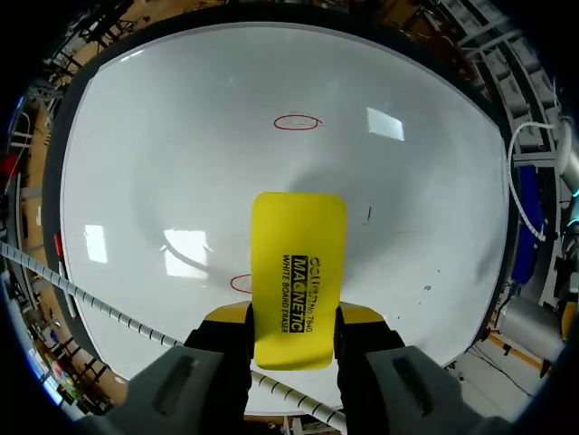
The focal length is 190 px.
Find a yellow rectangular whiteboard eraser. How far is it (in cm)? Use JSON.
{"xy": [298, 228], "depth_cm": 9.1}
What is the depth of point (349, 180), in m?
0.172
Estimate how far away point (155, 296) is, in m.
0.157
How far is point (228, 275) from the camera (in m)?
0.166
